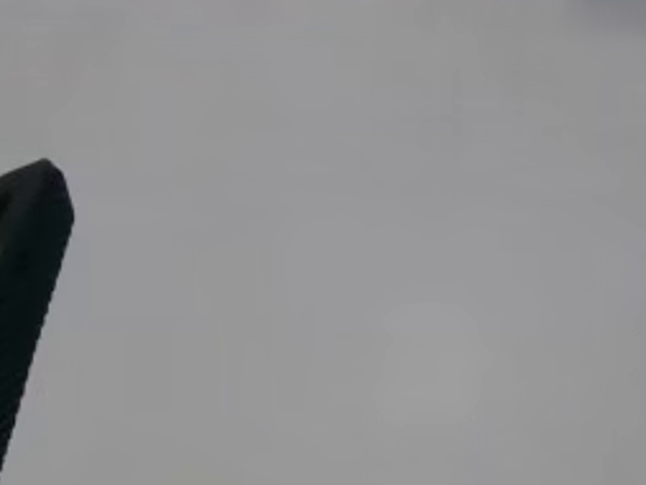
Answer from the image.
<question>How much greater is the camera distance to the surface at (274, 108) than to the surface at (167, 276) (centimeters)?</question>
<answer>7</answer>
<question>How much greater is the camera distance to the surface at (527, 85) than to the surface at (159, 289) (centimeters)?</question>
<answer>10</answer>
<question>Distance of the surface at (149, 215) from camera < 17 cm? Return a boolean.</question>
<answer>false</answer>
